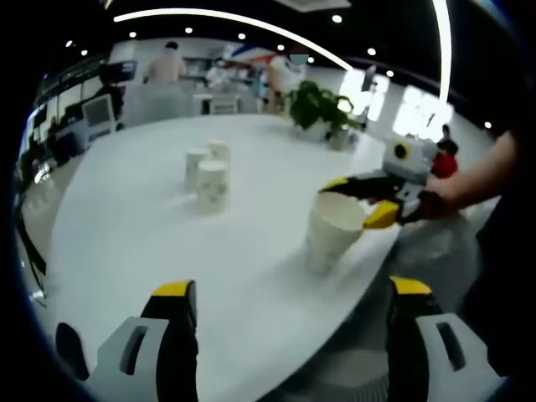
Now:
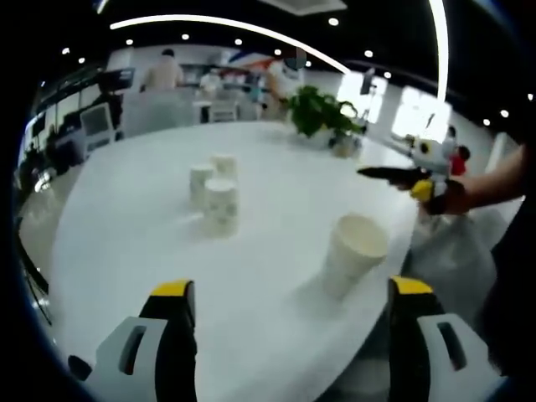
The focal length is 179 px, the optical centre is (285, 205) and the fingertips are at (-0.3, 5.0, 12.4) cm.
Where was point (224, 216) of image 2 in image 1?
[214, 195]
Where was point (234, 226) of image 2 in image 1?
[223, 205]
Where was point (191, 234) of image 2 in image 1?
[183, 215]
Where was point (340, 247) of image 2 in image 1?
[318, 226]
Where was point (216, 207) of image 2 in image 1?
[207, 186]
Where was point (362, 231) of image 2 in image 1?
[340, 206]
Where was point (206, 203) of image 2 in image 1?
[198, 184]
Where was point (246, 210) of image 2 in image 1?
[237, 193]
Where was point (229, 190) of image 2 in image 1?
[220, 170]
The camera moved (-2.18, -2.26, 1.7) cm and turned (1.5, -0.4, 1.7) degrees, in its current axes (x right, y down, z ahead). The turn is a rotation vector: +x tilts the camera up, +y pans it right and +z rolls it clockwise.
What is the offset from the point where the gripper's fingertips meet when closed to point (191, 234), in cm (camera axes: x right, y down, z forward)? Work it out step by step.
Match in image 1: (183, 215)
Lens distortion: too large to triangulate
Estimated depth ≈ 26.7 cm
Right of the camera ≈ -15.9 cm
Down from the camera ≈ 4.9 cm
From the fingertips = (right, down, depth) − fingertips = (-15.9, 4.9, 26.7) − (-0.3, 5.0, 12.4) = (-15.6, -0.1, 14.3) cm
Would the fingertips close on that exact spot? no
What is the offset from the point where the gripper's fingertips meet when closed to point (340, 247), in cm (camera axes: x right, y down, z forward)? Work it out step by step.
Match in image 1: (318, 226)
Lens distortion: too large to triangulate
Estimated depth ≈ 18.4 cm
Right of the camera ≈ 5.9 cm
Down from the camera ≈ 4.5 cm
From the fingertips = (right, down, depth) − fingertips = (5.9, 4.5, 18.4) − (-0.3, 5.0, 12.4) = (6.2, -0.5, 6.0) cm
Would the fingertips close on that exact spot? no
